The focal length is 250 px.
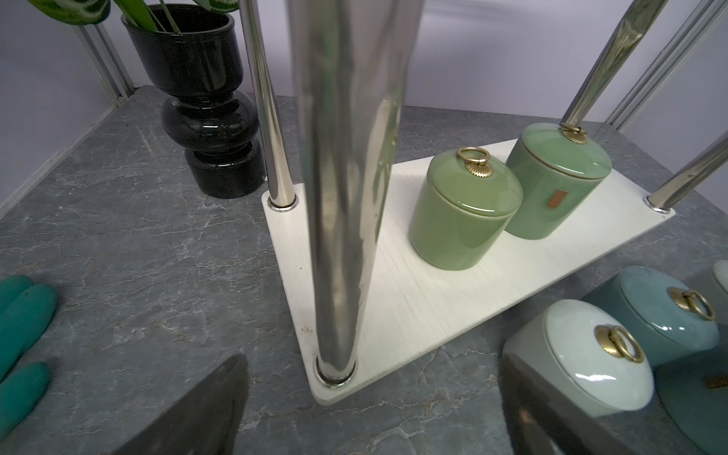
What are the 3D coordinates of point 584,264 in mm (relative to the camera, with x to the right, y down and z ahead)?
(224, 39, 263)

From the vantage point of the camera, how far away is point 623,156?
0.575 m

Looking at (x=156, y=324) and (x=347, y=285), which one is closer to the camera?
(x=347, y=285)

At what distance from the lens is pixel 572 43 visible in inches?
22.35

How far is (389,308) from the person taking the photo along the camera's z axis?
0.206 m

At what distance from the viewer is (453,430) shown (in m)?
0.213

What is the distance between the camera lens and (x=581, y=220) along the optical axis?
1.004 feet

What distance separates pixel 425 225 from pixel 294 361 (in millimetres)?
164

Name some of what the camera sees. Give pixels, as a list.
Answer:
- chrome leg (346, 197)

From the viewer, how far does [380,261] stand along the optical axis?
0.233 metres

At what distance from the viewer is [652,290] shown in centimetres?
22.5

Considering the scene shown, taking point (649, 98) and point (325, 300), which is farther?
point (649, 98)

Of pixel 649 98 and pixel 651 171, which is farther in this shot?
pixel 649 98

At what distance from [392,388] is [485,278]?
0.410 feet

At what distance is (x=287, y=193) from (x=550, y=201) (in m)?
0.247

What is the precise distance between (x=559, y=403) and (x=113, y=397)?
295 millimetres

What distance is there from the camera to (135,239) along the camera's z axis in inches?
11.42

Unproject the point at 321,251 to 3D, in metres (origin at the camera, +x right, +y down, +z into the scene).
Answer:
(-0.012, 0.007, 0.069)
